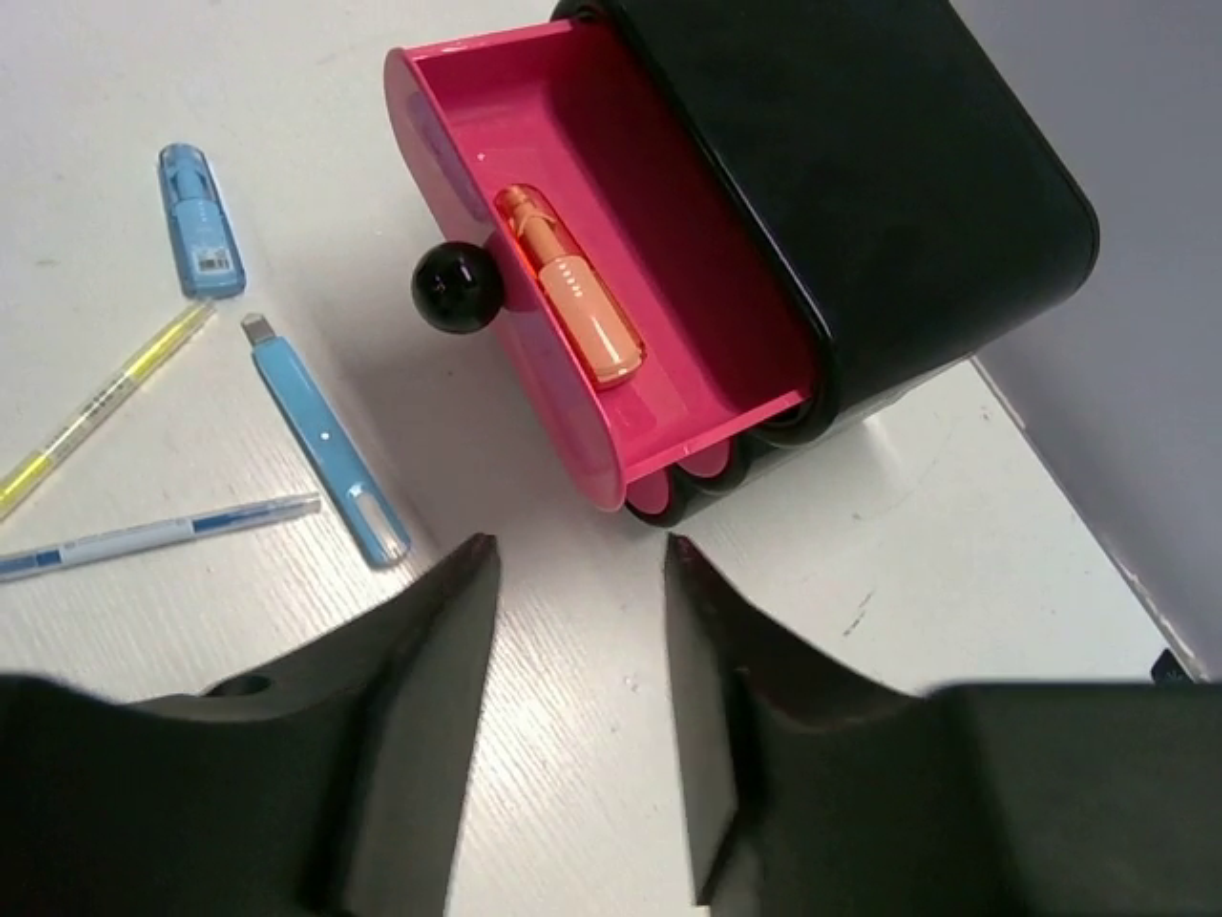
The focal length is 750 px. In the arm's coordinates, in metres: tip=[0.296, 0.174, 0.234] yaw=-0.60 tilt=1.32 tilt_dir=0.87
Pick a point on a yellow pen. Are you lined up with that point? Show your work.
Yellow pen: at (44, 459)
Where the gripper would land if lowered straight down: (418, 686)
Error right in the image ≈ -0.165 m
Error up in the image ≈ 0.081 m
Image right, in the arm's axes = (cos(yaw), sin(yaw)) = (cos(-0.60), sin(-0.60)) = (0.825, -0.565)
Image up, in the arm's axes = (-sin(yaw), cos(yaw)) = (0.565, 0.825)
Move = error right × image right + error up × image up = -0.165 × (0.825, -0.565) + 0.081 × (0.565, 0.825) = (-0.090, 0.160) m
Target = tip + move = (0.296, 0.174) + (-0.090, 0.160) = (0.206, 0.334) m
Length of the move = √((-0.090)² + 0.160²) = 0.184 m
Lined up (within 0.02 m)? 0.184 ≥ 0.02, so no
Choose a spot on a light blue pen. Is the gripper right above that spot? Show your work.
Light blue pen: at (375, 526)
Where the gripper would land if lowered straight down: (418, 686)
Error right in the image ≈ -0.029 m
Error up in the image ≈ 0.069 m
Image right, in the arm's axes = (cos(yaw), sin(yaw)) = (cos(-0.60), sin(-0.60)) = (0.825, -0.565)
Image up, in the arm's axes = (-sin(yaw), cos(yaw)) = (0.565, 0.825)
Move = error right × image right + error up × image up = -0.029 × (0.825, -0.565) + 0.069 × (0.565, 0.825) = (0.015, 0.073) m
Target = tip + move = (0.296, 0.174) + (0.015, 0.073) = (0.311, 0.247) m
Length of the move = √(0.015² + 0.073²) = 0.075 m
Lined up (within 0.02 m)? 0.075 ≥ 0.02, so no
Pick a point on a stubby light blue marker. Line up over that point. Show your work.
Stubby light blue marker: at (210, 268)
Where the gripper would land if lowered straight down: (418, 686)
Error right in the image ≈ -0.121 m
Error up in the image ≈ 0.184 m
Image right, in the arm's axes = (cos(yaw), sin(yaw)) = (cos(-0.60), sin(-0.60)) = (0.825, -0.565)
Image up, in the arm's axes = (-sin(yaw), cos(yaw)) = (0.565, 0.825)
Move = error right × image right + error up × image up = -0.121 × (0.825, -0.565) + 0.184 × (0.565, 0.825) = (0.004, 0.220) m
Target = tip + move = (0.296, 0.174) + (0.004, 0.220) = (0.300, 0.394) m
Length of the move = √(0.004² + 0.220²) = 0.220 m
Lined up to begin with (within 0.02 m)? 0.220 ≥ 0.02, so no
